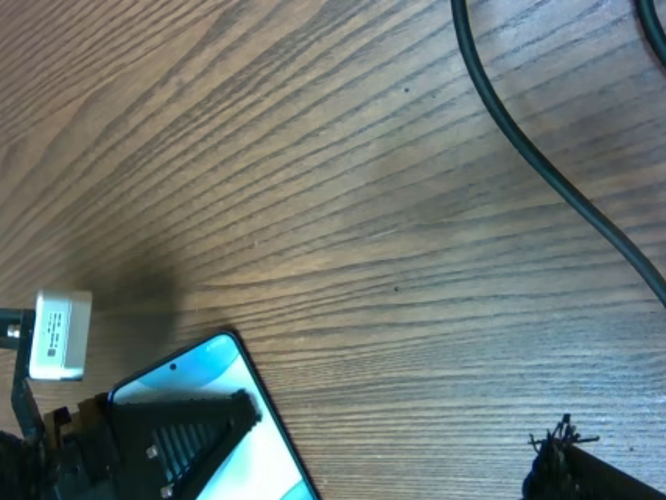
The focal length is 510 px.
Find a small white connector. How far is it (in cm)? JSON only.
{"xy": [63, 334], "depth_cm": 22.4}
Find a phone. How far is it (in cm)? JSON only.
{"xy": [271, 474], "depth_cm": 29.3}
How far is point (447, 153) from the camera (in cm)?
20.7
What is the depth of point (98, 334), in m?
0.346
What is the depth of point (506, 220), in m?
0.205
